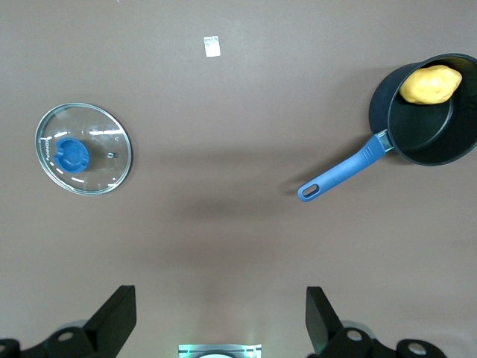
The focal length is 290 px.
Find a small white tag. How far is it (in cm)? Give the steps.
Location: (212, 47)
Edge pixels: (210, 36), (213, 56)
Size in pixels = sqrt((213 - 210)**2 + (56 - 36)**2) = 20 px
Actual size ~ 3.2 cm
Distance = focal length * actual size / size in pixels = 290 * 3.2 / 20 = 46.4 cm
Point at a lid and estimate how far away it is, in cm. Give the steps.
Location: (96, 168)
Edge pixels: (36, 149), (131, 149)
Size in pixels = 131 - 36 = 95 px
Actual size ~ 17.0 cm
Distance = focal length * actual size / size in pixels = 290 * 17.0 / 95 = 51.9 cm
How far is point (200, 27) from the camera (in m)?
0.475
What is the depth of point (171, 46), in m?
0.482
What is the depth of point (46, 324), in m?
0.636
